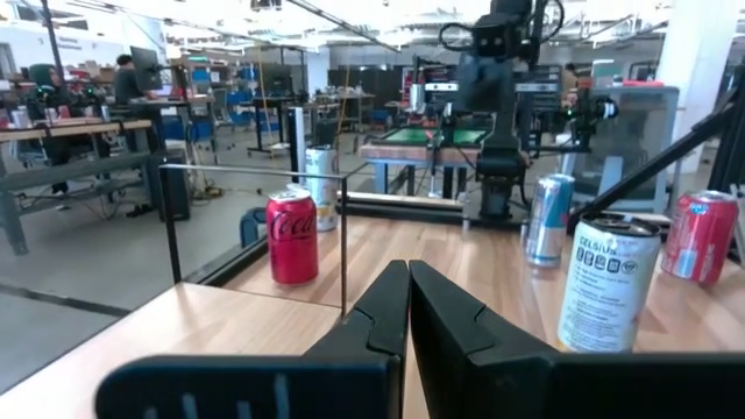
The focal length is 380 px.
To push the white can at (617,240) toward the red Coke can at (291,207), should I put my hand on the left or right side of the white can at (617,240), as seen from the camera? right
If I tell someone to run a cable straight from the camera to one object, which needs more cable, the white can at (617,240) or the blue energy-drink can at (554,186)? the blue energy-drink can
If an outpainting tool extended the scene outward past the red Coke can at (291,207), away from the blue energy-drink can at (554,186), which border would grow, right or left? left
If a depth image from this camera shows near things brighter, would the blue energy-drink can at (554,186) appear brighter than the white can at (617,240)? no
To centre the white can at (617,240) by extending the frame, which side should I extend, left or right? right
